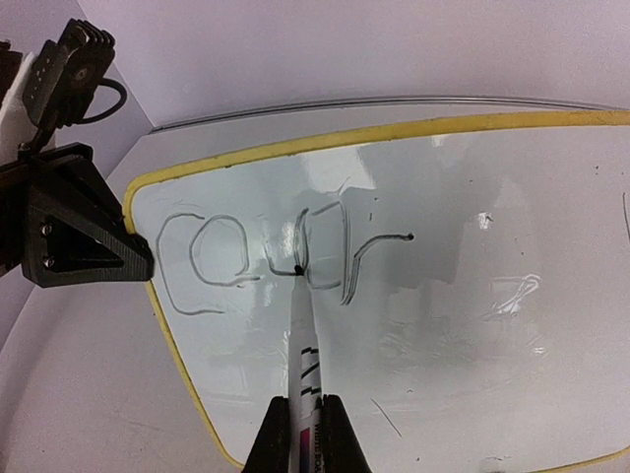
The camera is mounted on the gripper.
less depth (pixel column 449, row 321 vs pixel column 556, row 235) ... pixel column 556, row 235
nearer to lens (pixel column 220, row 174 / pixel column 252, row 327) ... pixel column 220, row 174
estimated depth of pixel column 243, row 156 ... 0.13 metres
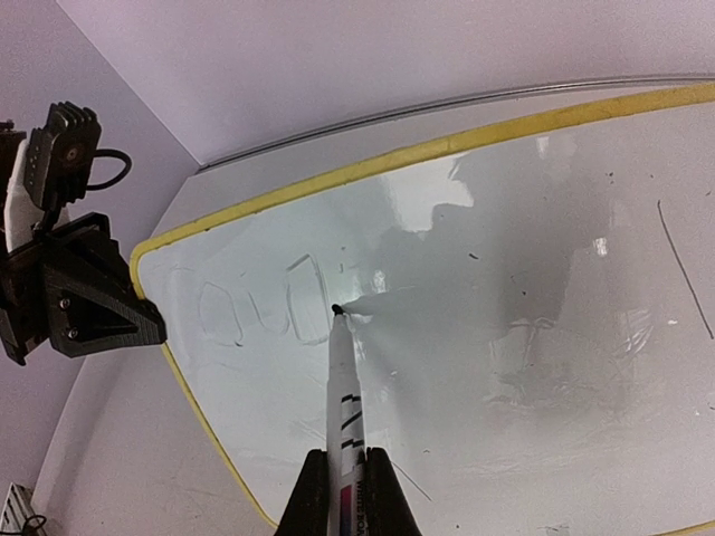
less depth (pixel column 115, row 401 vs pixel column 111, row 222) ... pixel column 115, row 401
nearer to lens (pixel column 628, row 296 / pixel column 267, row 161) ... pixel column 628, row 296
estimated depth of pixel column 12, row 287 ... 0.15 metres
